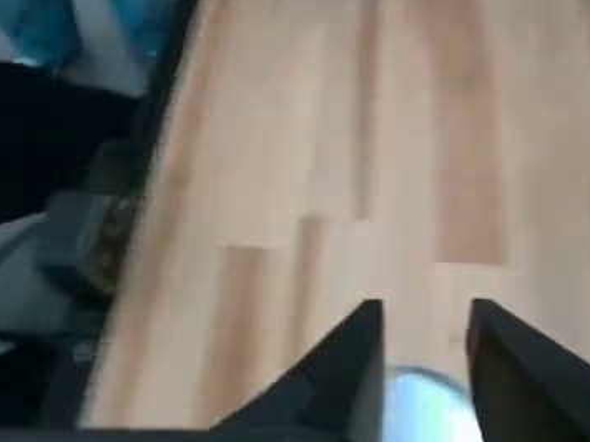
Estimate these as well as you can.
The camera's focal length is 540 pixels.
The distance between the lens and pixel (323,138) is 38.1 cm.
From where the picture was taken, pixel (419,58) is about 41.8 cm away.
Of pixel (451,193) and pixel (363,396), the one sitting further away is pixel (451,193).
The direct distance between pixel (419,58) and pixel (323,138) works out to 11.1 cm.
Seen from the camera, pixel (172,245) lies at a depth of 34.4 cm.
